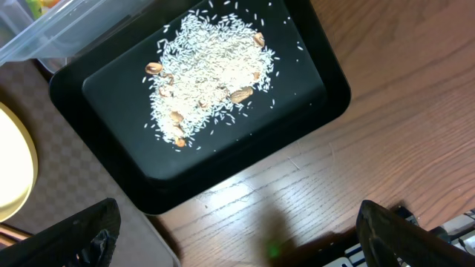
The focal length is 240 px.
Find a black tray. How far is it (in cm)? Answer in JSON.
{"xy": [99, 93], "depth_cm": 28.1}
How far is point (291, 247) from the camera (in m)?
0.351
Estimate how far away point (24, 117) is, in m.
0.287
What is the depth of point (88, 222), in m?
0.077
